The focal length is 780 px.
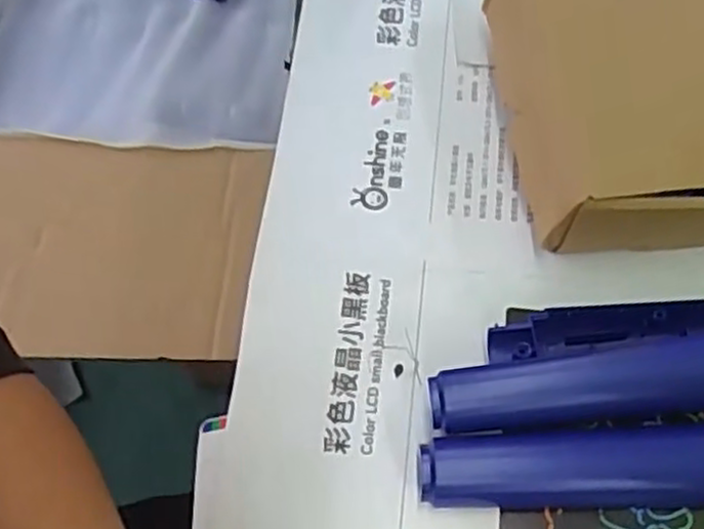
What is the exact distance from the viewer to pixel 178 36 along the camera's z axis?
2.246ft

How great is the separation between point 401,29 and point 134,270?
9.92 inches

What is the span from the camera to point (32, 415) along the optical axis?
12.72 inches

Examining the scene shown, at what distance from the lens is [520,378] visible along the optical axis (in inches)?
13.33

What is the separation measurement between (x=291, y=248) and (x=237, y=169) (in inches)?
7.55

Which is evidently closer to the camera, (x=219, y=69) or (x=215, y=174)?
(x=215, y=174)

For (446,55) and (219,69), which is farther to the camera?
(219,69)

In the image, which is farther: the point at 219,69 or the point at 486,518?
the point at 219,69

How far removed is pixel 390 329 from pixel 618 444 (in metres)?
0.12

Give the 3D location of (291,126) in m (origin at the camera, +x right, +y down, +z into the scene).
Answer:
(-0.030, -0.072, 0.443)

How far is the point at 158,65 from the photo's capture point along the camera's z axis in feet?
2.18

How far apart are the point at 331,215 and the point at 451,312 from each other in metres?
0.08

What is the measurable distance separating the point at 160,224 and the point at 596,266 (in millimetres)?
321

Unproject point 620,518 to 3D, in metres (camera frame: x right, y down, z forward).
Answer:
(0.122, 0.115, 0.327)

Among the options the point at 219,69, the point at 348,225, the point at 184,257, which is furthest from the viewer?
the point at 219,69

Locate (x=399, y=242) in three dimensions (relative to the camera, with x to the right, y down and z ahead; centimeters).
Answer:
(2.6, -0.9, 39.9)

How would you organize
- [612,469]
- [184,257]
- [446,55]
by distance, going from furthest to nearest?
[184,257], [446,55], [612,469]

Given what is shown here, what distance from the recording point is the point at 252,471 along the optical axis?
349 millimetres

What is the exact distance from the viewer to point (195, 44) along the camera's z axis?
680 mm

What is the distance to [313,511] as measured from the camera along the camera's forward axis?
337 mm

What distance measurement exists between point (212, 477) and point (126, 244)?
10.91 inches

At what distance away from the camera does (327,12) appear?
1.547ft

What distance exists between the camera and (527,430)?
0.34 meters
